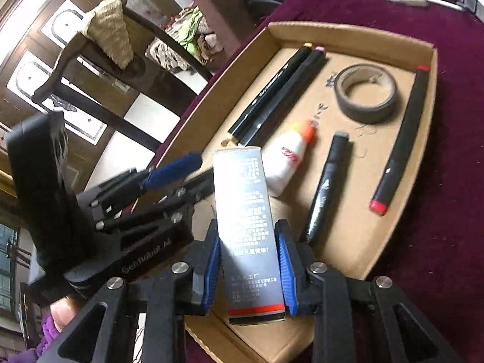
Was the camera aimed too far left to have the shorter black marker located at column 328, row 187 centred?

yes

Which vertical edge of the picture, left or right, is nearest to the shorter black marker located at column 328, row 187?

right

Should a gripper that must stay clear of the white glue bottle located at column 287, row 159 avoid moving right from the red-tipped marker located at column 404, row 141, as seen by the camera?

no

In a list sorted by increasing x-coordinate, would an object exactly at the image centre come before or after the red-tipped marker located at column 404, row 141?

before

